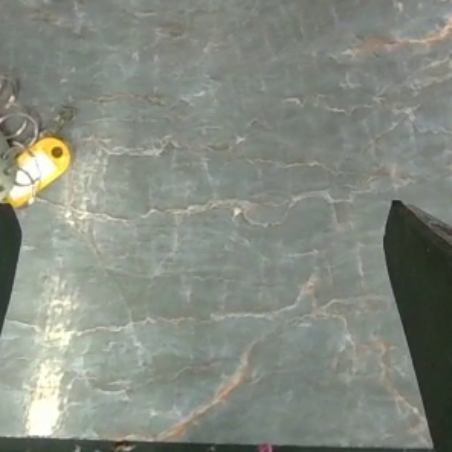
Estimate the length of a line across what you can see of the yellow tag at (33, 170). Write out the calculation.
Real size ≈ 3.8 cm
Endpoints: (12, 188), (66, 143)
Apparent size = √((66 − 12)² + (188 − 143)²) = 70 px
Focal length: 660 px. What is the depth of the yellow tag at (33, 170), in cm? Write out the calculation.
Distance from the camera = focal length × real size / apparent size = 660 × 3.8 / 70 = 35.8 cm
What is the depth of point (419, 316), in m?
0.128
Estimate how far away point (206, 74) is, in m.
0.397
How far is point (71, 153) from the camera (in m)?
0.377
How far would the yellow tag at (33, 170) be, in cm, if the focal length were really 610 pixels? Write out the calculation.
Distance from the camera = focal length × real size / apparent size = 610 × 3.8 / 70 = 33.1 cm
